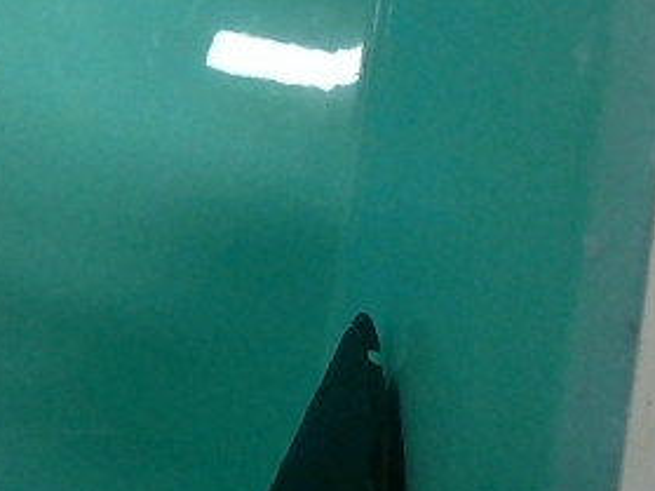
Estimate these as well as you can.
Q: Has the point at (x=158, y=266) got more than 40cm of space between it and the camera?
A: no
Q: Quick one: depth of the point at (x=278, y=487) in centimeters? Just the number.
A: 7.6
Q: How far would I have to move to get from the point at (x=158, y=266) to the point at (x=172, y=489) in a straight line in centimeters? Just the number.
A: 3.6
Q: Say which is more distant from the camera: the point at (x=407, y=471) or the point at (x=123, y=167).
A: point at (x=123, y=167)
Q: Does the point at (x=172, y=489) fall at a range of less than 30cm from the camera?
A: yes
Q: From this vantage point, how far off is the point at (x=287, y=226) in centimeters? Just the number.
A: 14.8
